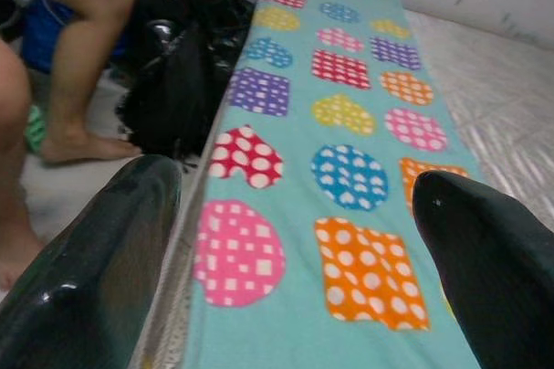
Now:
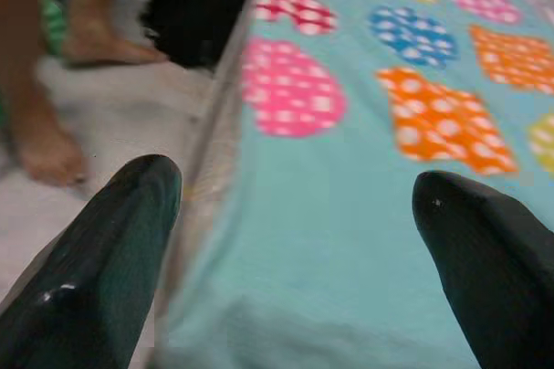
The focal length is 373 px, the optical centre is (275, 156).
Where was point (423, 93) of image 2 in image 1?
[353, 244]
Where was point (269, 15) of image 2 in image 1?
[224, 172]
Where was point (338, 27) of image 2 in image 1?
[284, 175]
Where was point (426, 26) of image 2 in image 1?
[363, 164]
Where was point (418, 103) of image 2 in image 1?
[348, 255]
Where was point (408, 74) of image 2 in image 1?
[341, 224]
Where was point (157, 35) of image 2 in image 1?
[132, 132]
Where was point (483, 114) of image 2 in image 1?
[404, 259]
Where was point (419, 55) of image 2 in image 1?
[353, 199]
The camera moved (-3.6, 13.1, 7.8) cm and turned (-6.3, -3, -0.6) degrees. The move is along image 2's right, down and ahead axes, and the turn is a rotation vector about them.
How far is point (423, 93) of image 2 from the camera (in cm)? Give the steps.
Match in image 1: (353, 244)
Lens distortion: small
Without the rotation = (353, 244) rotated by (6.3, 3, 0.6) degrees = (371, 203)
Disparity in y = 203 − 93 = 110 px
Pixels from centre = 203 − 156 = 47 px
Depth = (focal length × move down − pixels from centre × move ahead) ÷ disparity = (373 × 13.1 − 47 × 7.8) ÷ 110 = (4886.3 − 366.6) ÷ 110 = 4519.7 ÷ 110 = 41.1 cm
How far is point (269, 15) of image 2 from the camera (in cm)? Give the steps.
Match in image 1: (224, 172)
Lens distortion: small
Without the rotation = (224, 172) rotated by (6.3, 3, 0.6) degrees = (244, 131)
Disparity in y = 131 − 15 = 116 px
Pixels from centre = 131 − 156 = -25 px
Depth = (focal length × move down − pixels from centre × move ahead) ÷ disparity = (373 × 13.1 − (-25) × 7.8) ÷ 116 = (4886.3 − (-195)) ÷ 116 = 5081.3 ÷ 116 = 43.8 cm
